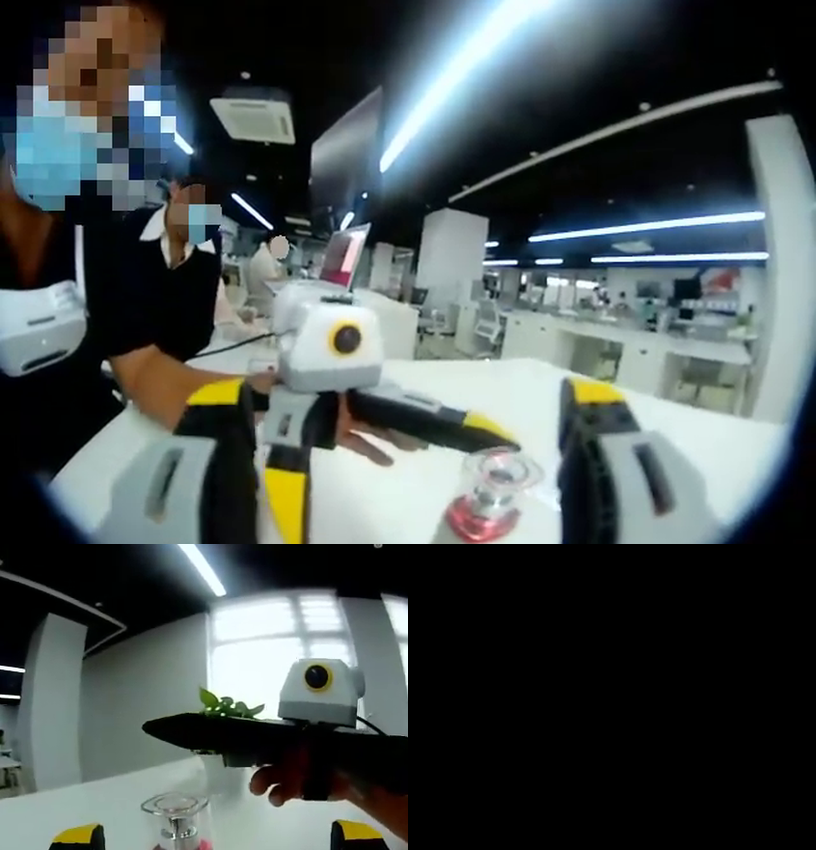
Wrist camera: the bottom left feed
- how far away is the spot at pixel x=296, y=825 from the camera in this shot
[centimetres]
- 34.2 cm
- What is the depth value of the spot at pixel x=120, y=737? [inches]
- 113.2 in
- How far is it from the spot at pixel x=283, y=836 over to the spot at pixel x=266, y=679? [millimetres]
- 2057 mm
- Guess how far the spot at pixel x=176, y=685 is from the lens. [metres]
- 2.628 m
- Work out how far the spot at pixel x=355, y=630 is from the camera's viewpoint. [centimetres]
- 184.0 cm
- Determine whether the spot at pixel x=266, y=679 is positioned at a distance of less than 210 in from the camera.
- yes
